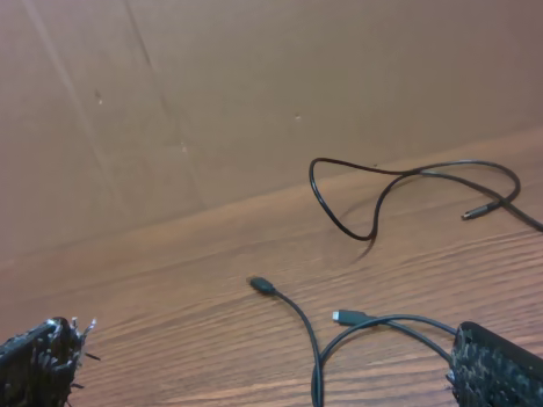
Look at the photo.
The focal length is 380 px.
Prompt: Estimate the distance between the camera and the brown cardboard wall @ [250, 88]. No need to be exact.
Response: 58 centimetres.

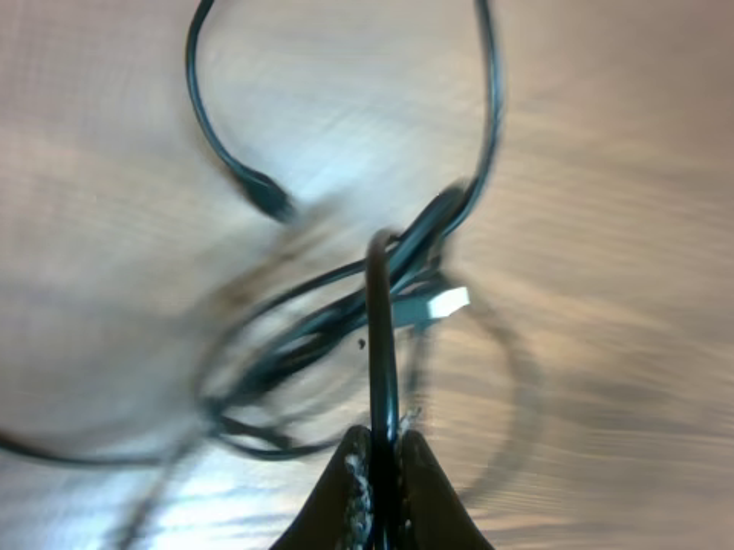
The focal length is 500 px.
Prompt: Estimate the distance between the camera and the white plug @ [447, 300]. No need to be exact.
Response: 32 centimetres.

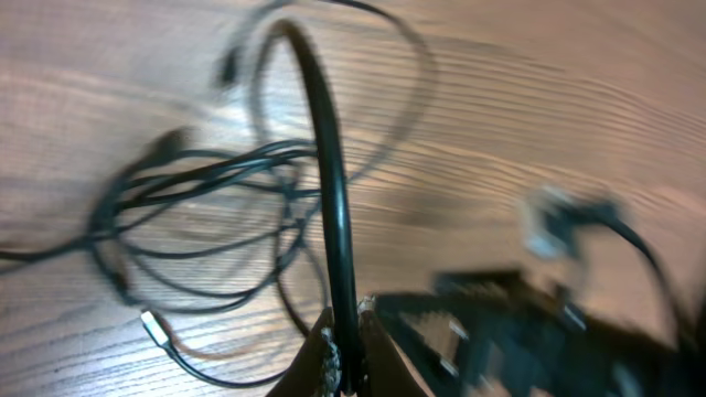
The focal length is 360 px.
Prompt: Estimate the distance between the camera and the silver-tipped plug @ [154, 329]. No need to be exact.
Response: 29 centimetres.

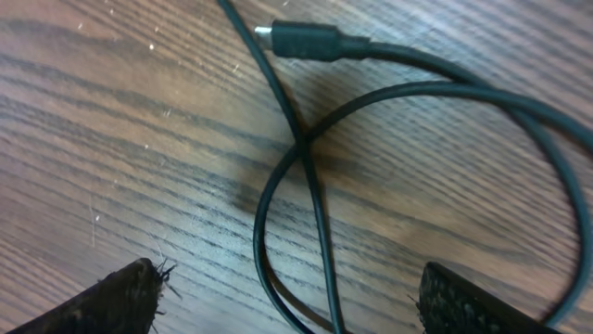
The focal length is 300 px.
Prompt: Estimate the distance between the camera and the spot at [153, 149]. No need to be exact.
Response: 13 centimetres.

